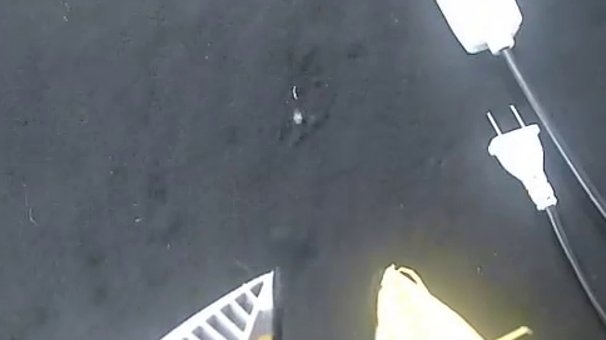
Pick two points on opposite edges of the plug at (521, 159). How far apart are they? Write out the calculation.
Physical span ≈ 2.1 cm
Edges: (500, 164), (544, 154)
Span in the image = √((544 − 500)² + (164 − 154)²) = 45 px
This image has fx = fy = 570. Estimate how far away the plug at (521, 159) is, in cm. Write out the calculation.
Depth = focal length × physical span / span in the image = 570 × 2.1 / 45 = 26.6 cm
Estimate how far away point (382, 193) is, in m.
0.263
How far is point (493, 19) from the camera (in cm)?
27.8
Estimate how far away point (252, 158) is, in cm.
27.1
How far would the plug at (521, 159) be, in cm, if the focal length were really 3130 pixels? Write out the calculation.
Depth = focal length × physical span / span in the image = 3130 × 2.1 / 45 = 146.1 cm
